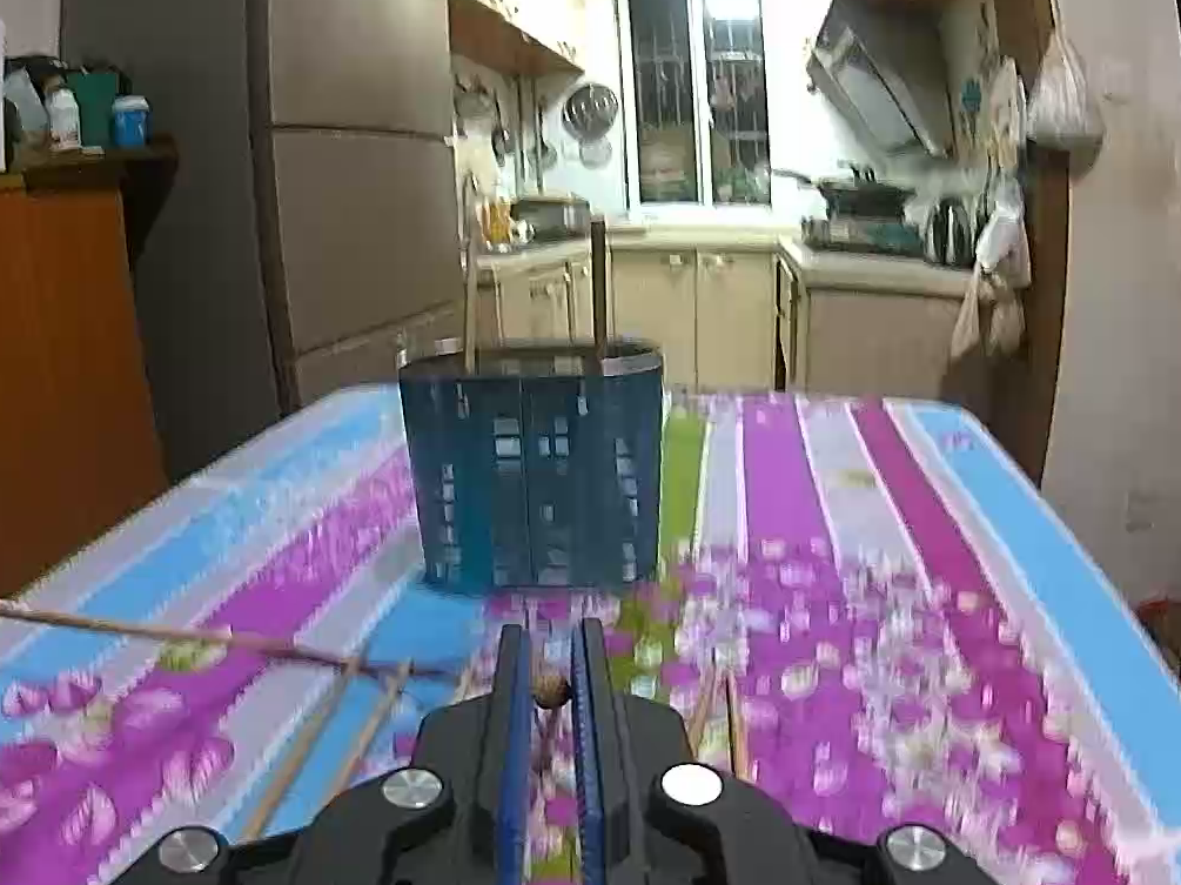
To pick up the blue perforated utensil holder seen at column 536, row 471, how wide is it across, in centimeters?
The blue perforated utensil holder seen at column 536, row 471: about 14.5 centimeters.
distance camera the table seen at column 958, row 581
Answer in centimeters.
It's roughly 41.1 centimeters from the lens.
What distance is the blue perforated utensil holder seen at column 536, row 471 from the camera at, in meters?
It's 0.400 meters away.
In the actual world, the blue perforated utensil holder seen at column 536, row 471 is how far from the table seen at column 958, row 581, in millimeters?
I get 280 millimeters.
